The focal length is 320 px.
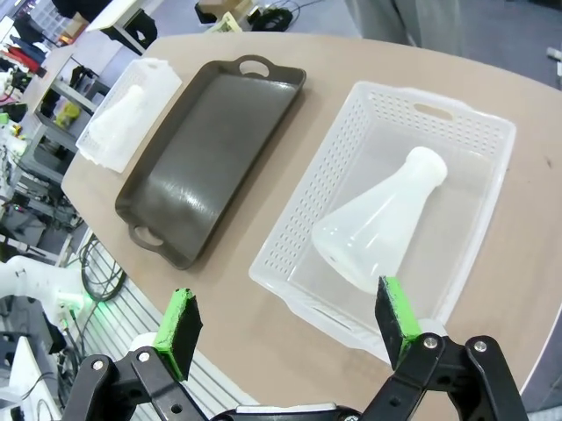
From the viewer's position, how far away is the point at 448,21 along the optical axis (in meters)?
0.731

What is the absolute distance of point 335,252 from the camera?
0.318m

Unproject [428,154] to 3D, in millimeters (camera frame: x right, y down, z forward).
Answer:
(168, -73, 338)

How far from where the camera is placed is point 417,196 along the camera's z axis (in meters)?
0.327

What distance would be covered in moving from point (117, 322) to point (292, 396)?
590mm

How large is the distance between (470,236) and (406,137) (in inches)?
6.44

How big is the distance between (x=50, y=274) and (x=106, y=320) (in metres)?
0.230

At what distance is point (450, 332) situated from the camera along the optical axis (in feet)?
1.020

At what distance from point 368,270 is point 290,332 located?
14.9cm

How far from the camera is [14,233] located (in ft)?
7.854

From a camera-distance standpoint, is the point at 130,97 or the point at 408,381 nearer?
the point at 408,381

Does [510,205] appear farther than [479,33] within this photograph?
No

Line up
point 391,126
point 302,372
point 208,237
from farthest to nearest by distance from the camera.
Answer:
1. point 208,237
2. point 391,126
3. point 302,372

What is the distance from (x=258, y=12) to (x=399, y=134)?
2204 millimetres

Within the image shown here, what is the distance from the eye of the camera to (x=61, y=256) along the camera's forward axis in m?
2.211

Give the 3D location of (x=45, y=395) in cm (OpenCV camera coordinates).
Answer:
(-74.4, 55.7, 68.5)

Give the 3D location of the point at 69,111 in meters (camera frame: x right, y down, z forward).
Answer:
(-2.585, -1.290, 3.133)

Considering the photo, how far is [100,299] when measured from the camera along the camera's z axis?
0.770m

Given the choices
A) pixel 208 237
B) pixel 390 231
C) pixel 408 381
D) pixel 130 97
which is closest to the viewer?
pixel 408 381

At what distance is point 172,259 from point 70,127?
3.770m

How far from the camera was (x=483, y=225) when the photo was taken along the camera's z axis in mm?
267

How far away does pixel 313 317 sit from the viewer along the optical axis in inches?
12.28

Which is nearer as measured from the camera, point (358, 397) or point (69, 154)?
point (358, 397)
